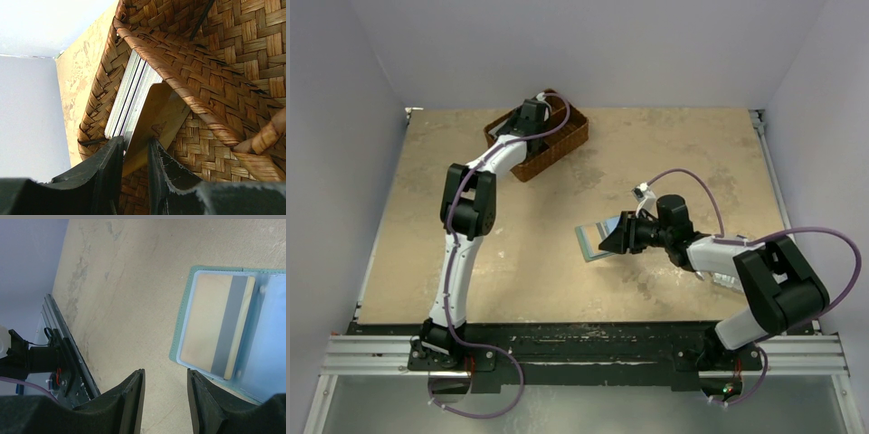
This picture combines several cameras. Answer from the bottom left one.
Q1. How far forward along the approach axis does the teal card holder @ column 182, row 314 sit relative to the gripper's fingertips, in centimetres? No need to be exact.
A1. 9 centimetres

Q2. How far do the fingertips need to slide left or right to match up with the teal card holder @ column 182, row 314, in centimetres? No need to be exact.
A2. 2 centimetres right

